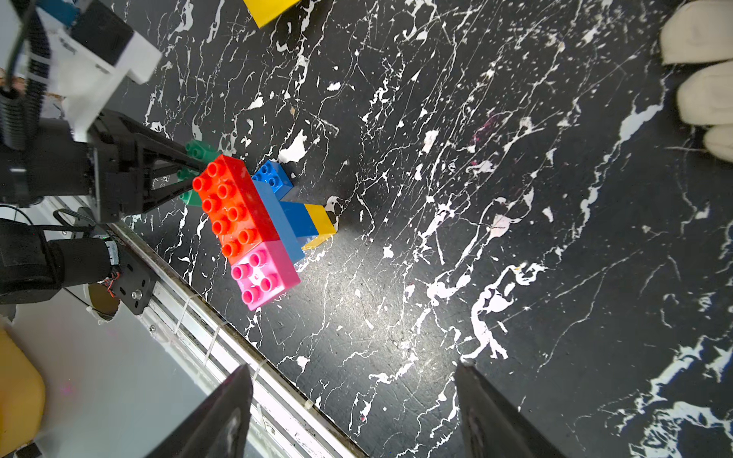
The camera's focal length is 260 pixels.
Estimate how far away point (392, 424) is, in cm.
25.9
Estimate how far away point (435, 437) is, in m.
0.245
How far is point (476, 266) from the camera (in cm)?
22.7
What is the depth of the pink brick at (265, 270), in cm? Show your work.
Physical size ~ 3.7 cm
Opposite edges: (239, 286), (289, 258)
Size in the image = sqrt((289 - 239)**2 + (286 - 258)**2) = 57 px
Distance from the camera = focal length * physical size / size in the image = 260 * 3.7 / 57 = 16.9 cm
